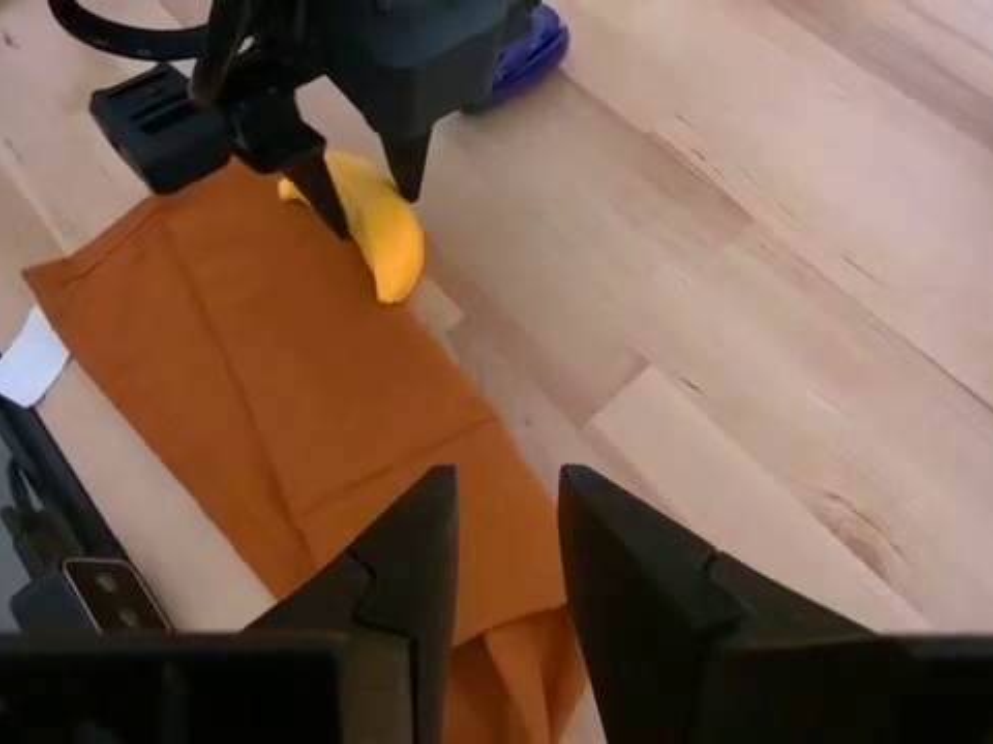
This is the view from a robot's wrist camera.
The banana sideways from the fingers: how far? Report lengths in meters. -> About 0.046 m left, I think.
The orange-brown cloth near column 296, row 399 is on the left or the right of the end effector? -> Left, no doubt.
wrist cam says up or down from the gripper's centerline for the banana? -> Up, as the camera sees it.
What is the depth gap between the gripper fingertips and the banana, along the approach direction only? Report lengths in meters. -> Still 0.239 m.
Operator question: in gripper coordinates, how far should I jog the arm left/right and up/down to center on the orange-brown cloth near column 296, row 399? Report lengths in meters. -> Shift 0.088 m left and 0.068 m down.
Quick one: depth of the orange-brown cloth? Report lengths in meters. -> 0.322 m, roughly.
